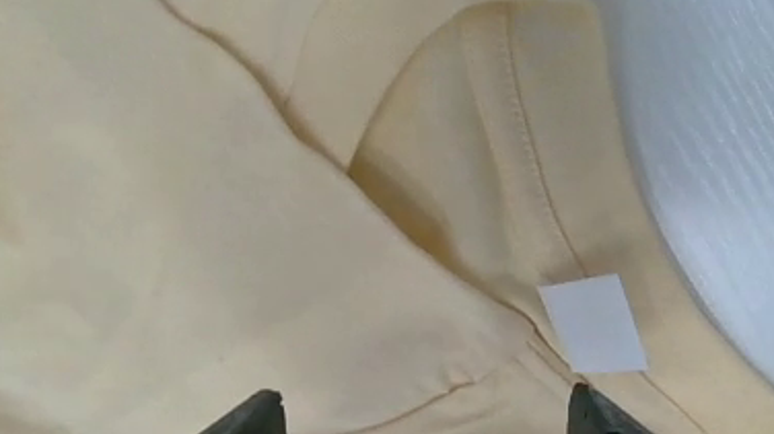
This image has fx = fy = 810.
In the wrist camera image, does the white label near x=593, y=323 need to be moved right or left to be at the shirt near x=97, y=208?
left
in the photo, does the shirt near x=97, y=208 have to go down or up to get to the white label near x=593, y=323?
down
